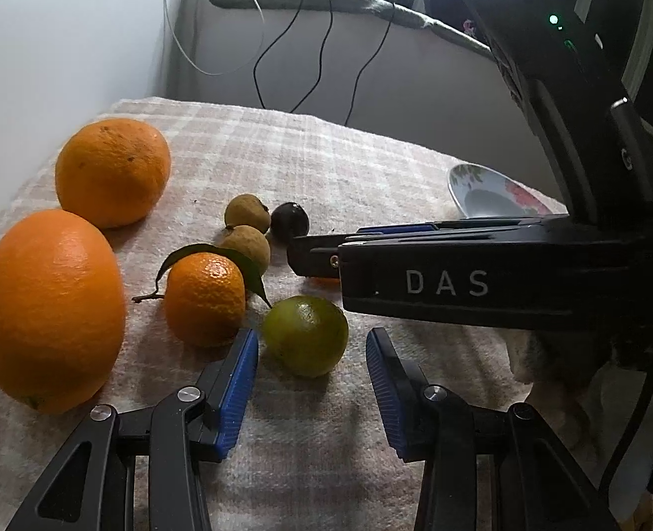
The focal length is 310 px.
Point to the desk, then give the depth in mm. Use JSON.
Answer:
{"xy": [319, 484], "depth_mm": 91}

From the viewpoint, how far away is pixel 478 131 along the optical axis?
24.20 inches

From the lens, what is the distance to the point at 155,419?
6.2cm

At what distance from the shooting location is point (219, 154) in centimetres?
22.6

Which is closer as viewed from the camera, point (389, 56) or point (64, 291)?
point (64, 291)

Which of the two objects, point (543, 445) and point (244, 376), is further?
point (244, 376)

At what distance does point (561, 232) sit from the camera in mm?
54

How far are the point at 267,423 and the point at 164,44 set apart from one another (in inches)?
22.72

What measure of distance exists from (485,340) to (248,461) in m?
0.142

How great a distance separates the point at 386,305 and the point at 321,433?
0.065m

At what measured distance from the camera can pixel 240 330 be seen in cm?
11.1

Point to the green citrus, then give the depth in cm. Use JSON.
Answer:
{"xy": [306, 334], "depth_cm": 11.0}

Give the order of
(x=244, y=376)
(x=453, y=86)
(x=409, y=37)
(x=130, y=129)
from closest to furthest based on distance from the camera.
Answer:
(x=244, y=376) → (x=130, y=129) → (x=409, y=37) → (x=453, y=86)

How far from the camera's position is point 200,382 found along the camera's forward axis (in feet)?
0.267

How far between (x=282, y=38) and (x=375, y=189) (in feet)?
1.371

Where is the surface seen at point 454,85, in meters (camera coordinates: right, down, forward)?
(0.281, -0.383, 0.535)

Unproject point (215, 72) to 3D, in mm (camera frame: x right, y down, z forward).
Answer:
(-214, -377, 484)

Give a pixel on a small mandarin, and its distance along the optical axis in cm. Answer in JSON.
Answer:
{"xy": [204, 301], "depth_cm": 10.1}

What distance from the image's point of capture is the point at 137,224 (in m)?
0.154

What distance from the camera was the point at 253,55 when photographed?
463mm
